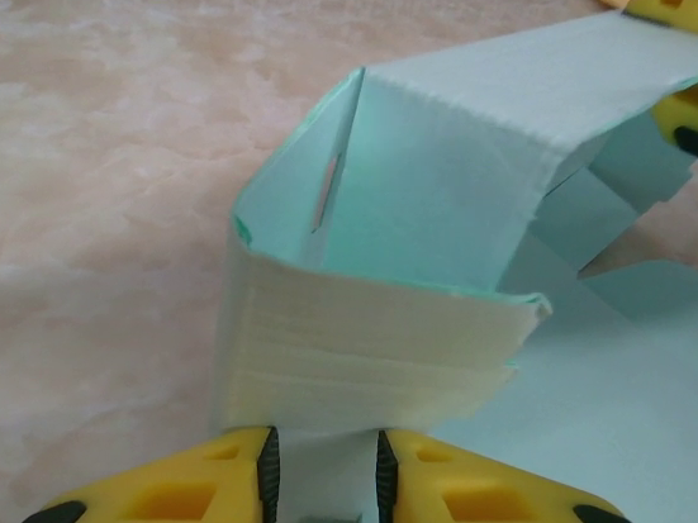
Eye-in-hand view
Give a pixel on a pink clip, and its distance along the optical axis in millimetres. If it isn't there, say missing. missing
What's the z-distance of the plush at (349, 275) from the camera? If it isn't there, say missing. missing
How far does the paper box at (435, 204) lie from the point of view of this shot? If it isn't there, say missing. 83 mm.
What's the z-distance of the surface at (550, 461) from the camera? 163 mm.
